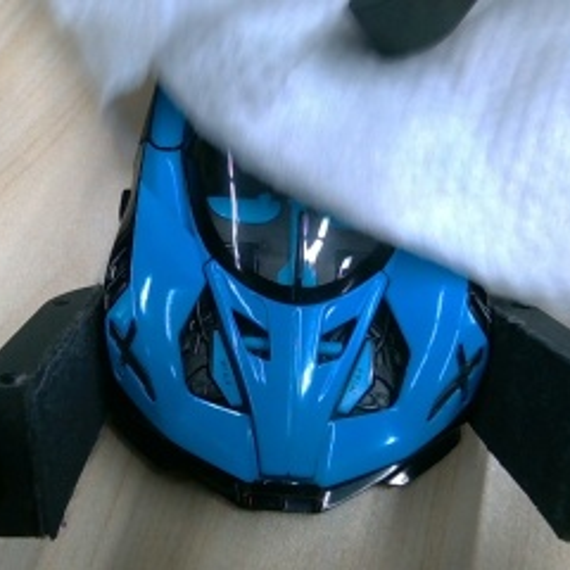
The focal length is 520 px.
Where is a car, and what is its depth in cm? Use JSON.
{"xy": [298, 350], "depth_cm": 7.6}
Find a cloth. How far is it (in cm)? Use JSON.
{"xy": [452, 146], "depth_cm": 9.6}
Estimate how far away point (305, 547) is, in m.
0.09
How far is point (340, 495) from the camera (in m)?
0.07
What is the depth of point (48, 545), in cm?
9.2
